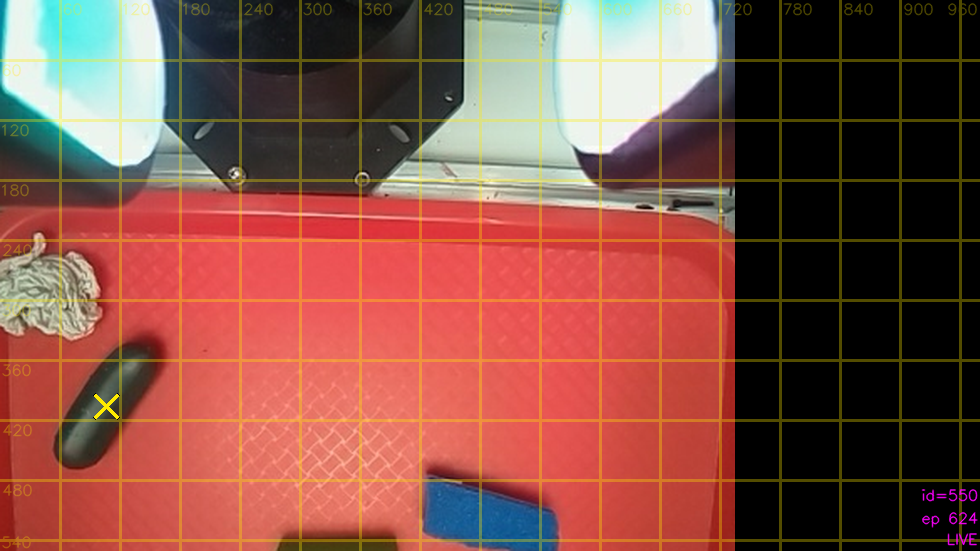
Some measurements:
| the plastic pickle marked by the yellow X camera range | 262 millimetres |
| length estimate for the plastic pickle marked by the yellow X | 71 millimetres |
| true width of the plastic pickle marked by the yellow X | 26 millimetres |
